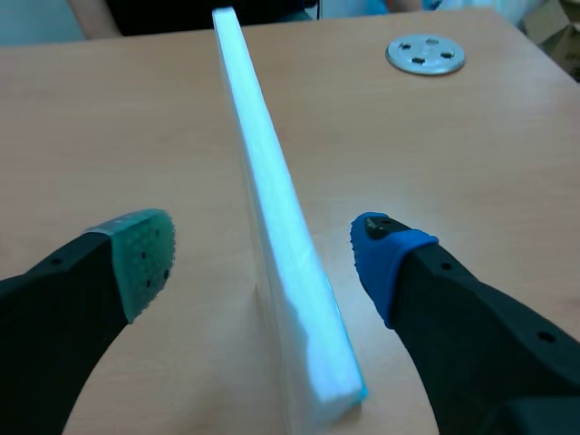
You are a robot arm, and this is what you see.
When the spot at [444, 416] and the spot at [35, 208] are compared by distance to the camera, the closer is the spot at [444, 416].
The segment joining the spot at [444, 416] and the spot at [205, 325] has a length of fourteen centimetres.
The spot at [487, 87] is farther from the camera than the spot at [371, 158] by six centimetres.
The depth of the spot at [363, 326] is nineteen centimetres.
Of the spot at [205, 325] and the spot at [169, 203], the camera is farther from the spot at [169, 203].
